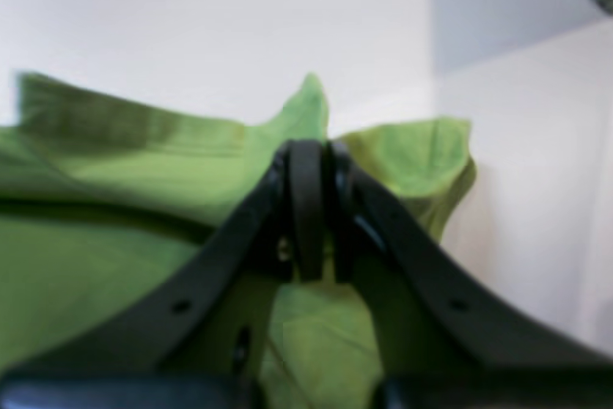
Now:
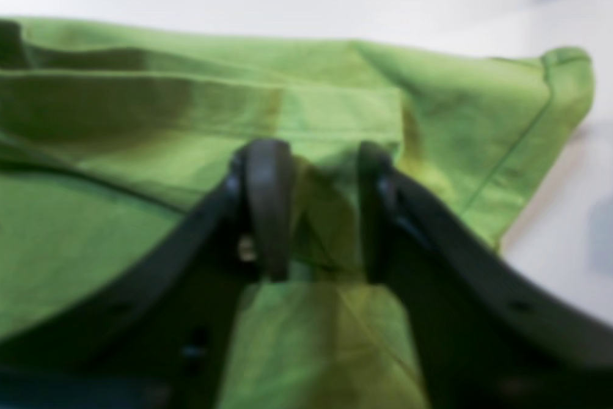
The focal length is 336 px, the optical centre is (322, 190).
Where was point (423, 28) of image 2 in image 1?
[352, 95]
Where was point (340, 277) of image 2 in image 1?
[293, 285]
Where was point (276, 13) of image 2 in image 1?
[239, 91]
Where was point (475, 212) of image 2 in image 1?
hidden
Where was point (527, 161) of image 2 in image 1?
[437, 178]
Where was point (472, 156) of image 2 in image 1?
[394, 178]
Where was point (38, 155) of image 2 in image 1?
[43, 196]
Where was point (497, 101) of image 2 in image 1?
[405, 134]
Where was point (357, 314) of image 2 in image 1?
[311, 318]
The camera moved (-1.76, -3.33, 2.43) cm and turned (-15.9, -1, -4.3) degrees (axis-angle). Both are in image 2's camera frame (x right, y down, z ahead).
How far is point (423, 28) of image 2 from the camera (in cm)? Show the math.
In image 1: (352, 95)
Lens distortion: small
With the camera's turn undone = (352, 95) rotated by (15.9, 1, 4.3) degrees = (374, -14)
Disparity in x = 374 - 423 = -49 px
Pixels from centre = 374 - 322 = 52 px
Depth = (focal length * move right - pixels from centre * move ahead) / disparity = (336 * (-1.76) - 52 * 2.43) / (-49) = (-591.36 - 126.36) / (-49) = -717.72 / (-49) = 14.6 cm
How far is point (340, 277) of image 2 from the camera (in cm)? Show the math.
In image 1: (293, 285)
Lens distortion: small
With the camera's turn undone = (293, 285) rotated by (15.9, 1, 4.3) degrees = (297, 187)
Disparity in y = 187 - 277 = -90 px
Pixels from centre = 187 - 190 = -3 px
Depth = (focal length * move down - pixels from centre * move ahead) / disparity = (336 * (-3.33) - (-3) * 2.43) / (-90) = (-1118.88 - (-7.29)) / (-90) = -1111.59 / (-90) = 12.4 cm
